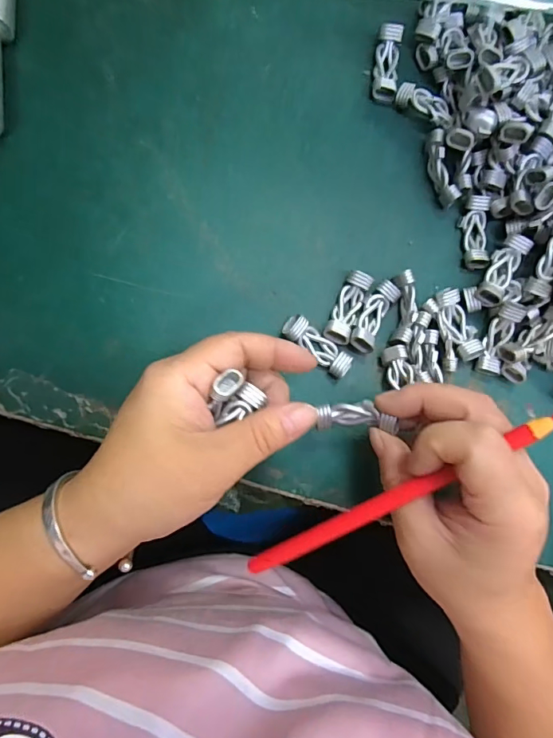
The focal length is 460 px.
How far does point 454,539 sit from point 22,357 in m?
0.243

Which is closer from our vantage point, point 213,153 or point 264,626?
point 264,626

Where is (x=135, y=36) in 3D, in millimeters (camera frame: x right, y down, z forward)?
(-85, -201, 279)

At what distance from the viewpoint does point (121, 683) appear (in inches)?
7.18

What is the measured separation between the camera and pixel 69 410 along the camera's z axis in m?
0.257

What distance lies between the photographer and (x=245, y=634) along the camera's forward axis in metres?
0.238

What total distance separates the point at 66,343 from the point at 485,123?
27.4 centimetres

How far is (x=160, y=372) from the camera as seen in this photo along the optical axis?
0.669ft

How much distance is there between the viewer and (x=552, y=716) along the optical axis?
0.765 feet

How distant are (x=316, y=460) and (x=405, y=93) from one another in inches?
9.14

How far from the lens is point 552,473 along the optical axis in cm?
28.8

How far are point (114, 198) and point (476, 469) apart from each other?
0.787ft

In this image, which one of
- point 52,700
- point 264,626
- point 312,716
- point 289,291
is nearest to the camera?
point 52,700

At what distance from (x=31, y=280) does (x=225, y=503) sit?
25.0 centimetres

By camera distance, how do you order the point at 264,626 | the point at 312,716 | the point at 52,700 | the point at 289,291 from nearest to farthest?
1. the point at 52,700
2. the point at 312,716
3. the point at 264,626
4. the point at 289,291

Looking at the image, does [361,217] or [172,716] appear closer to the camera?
[172,716]

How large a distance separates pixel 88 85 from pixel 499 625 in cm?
36.1

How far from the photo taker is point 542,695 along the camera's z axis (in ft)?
0.758

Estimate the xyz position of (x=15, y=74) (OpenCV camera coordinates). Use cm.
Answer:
(-14.9, -16.9, 26.5)

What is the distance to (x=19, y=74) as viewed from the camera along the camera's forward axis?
26.6 cm

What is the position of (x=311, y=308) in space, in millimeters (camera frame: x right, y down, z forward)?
(21, -36, 280)

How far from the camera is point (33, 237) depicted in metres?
0.264

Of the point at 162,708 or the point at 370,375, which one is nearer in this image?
the point at 162,708
